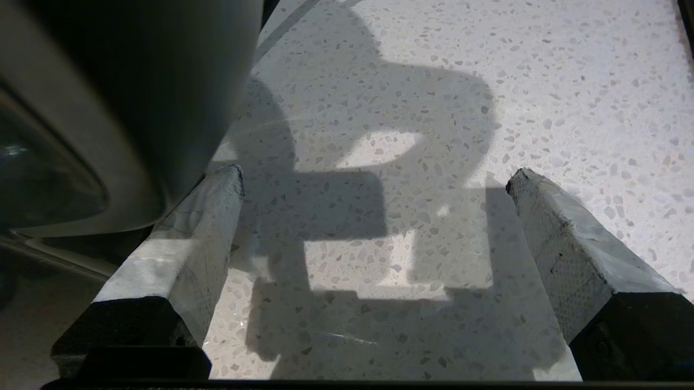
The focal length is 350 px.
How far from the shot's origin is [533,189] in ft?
0.371

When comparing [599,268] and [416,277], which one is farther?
[416,277]

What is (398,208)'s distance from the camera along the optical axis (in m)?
0.160

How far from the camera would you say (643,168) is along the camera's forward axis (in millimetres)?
150

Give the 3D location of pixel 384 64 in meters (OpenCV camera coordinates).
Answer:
(0.020, -0.075, 0.195)

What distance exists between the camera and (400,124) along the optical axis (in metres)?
0.177

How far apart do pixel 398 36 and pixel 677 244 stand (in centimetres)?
16.3

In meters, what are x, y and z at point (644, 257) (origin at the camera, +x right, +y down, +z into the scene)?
(0.116, 0.023, 0.136)

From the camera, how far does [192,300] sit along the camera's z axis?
0.280 feet

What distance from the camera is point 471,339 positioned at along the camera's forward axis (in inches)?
5.29

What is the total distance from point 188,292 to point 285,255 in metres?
0.076

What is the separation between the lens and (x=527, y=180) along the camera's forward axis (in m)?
0.119

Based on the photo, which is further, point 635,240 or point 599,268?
point 635,240

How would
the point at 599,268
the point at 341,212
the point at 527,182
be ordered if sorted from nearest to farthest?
the point at 599,268 < the point at 527,182 < the point at 341,212

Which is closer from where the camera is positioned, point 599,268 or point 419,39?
point 599,268

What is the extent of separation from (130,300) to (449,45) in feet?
0.624

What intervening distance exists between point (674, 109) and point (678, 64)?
27 mm

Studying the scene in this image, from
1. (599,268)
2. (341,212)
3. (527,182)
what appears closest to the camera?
(599,268)

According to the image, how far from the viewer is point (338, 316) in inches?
5.73

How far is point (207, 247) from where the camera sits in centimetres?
9.5

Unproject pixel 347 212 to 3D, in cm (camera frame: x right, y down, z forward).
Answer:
(0.0, 0.6, 16.2)

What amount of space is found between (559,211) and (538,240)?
0.046ft

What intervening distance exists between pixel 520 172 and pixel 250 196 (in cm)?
12.0
